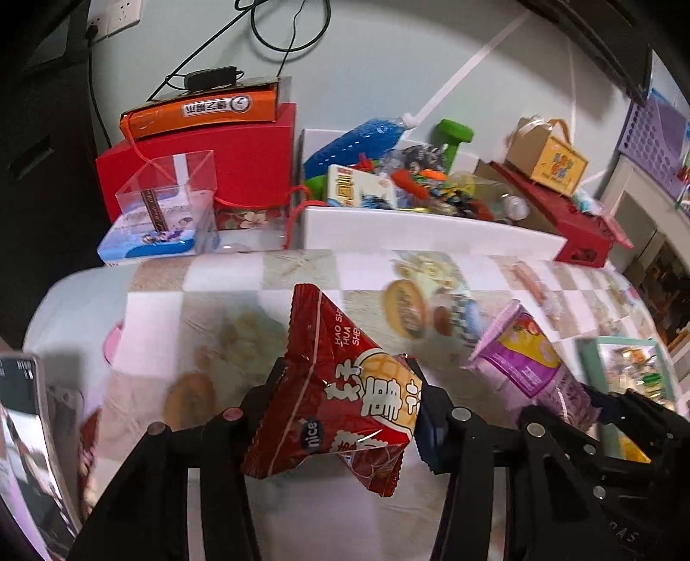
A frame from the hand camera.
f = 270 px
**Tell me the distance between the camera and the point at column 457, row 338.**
20.3 centimetres

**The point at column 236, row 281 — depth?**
19.3 centimetres

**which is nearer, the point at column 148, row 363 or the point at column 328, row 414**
the point at column 328, row 414

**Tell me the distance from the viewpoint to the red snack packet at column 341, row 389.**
8.1 centimetres

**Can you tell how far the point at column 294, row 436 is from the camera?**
7.2 centimetres

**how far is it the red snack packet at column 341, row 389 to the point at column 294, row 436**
2.1 centimetres

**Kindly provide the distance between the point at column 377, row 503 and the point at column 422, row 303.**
15.5 centimetres

